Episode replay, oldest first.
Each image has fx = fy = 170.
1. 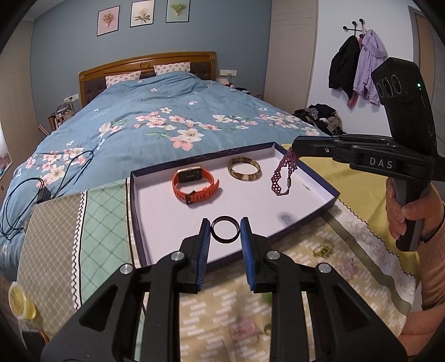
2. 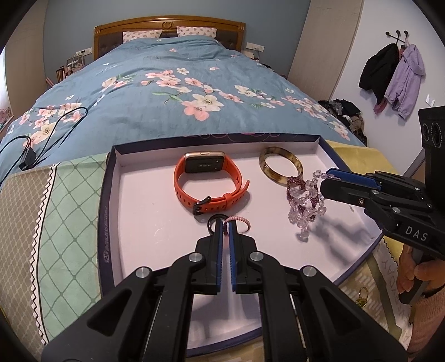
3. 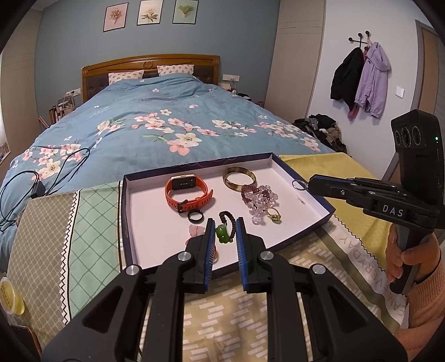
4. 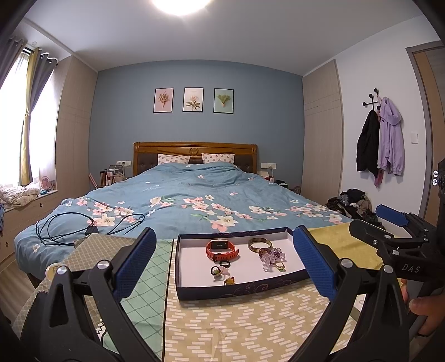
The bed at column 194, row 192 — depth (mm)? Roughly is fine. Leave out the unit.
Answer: 1091
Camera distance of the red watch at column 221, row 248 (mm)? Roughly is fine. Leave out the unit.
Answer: 389
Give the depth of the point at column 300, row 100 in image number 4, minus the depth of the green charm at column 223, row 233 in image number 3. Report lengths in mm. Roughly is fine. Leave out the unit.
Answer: 2420
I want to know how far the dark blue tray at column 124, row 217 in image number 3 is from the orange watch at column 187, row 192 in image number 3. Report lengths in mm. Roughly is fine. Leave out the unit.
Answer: 112
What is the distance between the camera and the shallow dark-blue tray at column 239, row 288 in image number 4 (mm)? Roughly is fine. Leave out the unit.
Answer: 235
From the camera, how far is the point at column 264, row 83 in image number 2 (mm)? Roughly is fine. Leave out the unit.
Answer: 838
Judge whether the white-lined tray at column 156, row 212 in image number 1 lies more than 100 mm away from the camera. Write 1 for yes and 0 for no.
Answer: 1
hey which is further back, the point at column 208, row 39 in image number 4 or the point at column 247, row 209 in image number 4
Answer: point at column 208, row 39 in image number 4
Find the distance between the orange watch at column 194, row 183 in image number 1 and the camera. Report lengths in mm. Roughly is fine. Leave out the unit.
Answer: 283
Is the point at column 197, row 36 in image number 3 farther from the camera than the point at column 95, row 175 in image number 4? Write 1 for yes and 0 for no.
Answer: 0
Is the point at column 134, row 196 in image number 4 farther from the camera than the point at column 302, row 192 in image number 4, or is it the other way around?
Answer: point at column 302, row 192 in image number 4
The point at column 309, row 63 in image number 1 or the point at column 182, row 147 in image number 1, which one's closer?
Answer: point at column 182, row 147 in image number 1
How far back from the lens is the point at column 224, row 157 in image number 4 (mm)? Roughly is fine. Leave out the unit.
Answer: 2263
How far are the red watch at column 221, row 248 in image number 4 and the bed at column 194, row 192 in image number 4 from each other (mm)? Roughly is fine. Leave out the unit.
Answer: 730
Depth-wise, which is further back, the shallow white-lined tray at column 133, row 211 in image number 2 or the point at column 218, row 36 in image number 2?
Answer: point at column 218, row 36 in image number 2
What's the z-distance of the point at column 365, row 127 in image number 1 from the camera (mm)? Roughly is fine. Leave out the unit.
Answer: 1161
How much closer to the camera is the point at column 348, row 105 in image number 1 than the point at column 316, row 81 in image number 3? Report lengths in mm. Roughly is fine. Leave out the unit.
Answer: 314
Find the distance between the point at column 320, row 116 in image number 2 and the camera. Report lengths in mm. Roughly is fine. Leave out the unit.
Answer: 671
